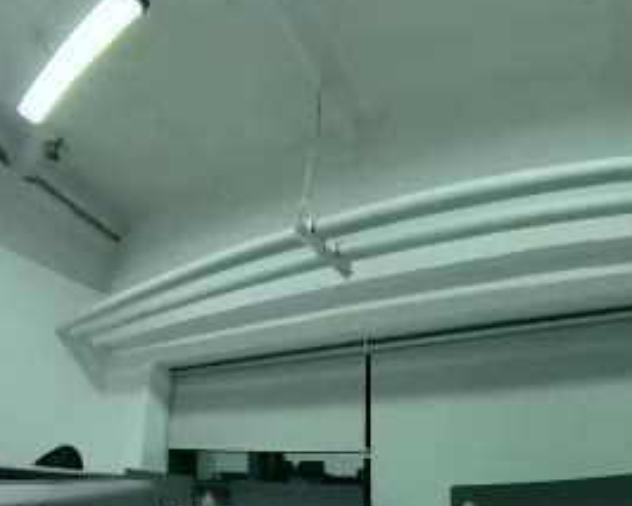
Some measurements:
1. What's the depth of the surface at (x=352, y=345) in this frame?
approx. 7.0 ft
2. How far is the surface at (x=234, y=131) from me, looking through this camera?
approx. 10.0 ft
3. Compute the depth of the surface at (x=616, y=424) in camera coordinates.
approx. 3.7 ft
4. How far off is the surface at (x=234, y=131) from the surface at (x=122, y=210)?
approx. 6.0 ft
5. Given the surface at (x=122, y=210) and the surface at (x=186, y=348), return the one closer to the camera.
the surface at (x=186, y=348)
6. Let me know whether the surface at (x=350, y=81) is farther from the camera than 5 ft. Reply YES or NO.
YES
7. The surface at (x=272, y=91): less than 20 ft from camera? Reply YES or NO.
YES
